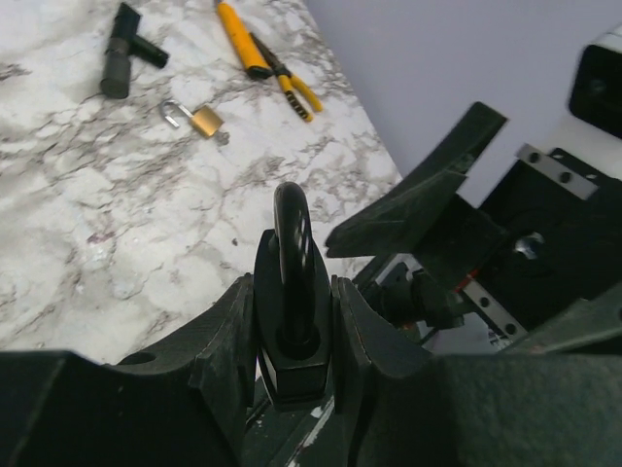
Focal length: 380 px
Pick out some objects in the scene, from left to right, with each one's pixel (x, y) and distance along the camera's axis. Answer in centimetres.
- brass padlock: [203, 120]; 46.6 cm
- yellow black pliers: [288, 82]; 60.4 cm

